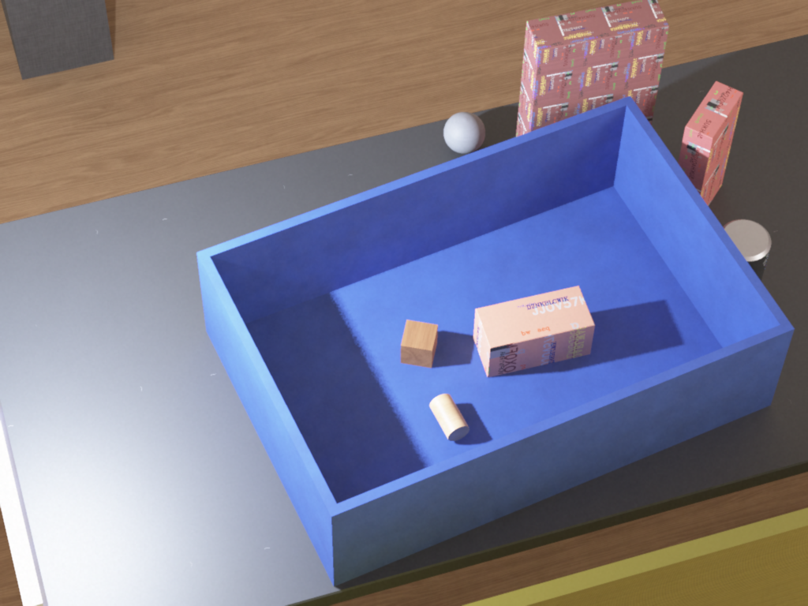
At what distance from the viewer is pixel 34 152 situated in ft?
12.606

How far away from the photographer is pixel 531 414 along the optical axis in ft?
8.043

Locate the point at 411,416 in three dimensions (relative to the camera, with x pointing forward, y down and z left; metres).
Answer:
(2.448, 0.141, -0.009)

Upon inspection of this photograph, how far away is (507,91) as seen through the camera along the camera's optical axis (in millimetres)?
3949

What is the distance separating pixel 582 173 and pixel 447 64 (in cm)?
142.7

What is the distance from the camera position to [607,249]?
2600mm

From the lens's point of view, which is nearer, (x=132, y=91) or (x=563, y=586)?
(x=563, y=586)

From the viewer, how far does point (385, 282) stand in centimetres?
256.4

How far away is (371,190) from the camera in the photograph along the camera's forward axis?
2440 millimetres

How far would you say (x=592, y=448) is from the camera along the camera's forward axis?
7.667 ft

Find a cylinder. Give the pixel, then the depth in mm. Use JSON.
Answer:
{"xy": [449, 417], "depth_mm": 2414}

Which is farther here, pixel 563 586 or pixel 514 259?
pixel 514 259

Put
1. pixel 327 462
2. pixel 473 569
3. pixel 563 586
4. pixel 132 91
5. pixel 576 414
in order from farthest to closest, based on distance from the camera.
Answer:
pixel 132 91
pixel 473 569
pixel 327 462
pixel 576 414
pixel 563 586

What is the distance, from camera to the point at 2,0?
3.906 m

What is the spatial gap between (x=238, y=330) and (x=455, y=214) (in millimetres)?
376

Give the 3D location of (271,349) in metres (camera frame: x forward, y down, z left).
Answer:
(2.502, 0.060, 0.168)

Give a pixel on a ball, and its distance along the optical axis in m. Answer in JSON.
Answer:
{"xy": [464, 132], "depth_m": 2.651}

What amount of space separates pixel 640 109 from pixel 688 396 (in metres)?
0.434

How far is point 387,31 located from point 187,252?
154.8 centimetres
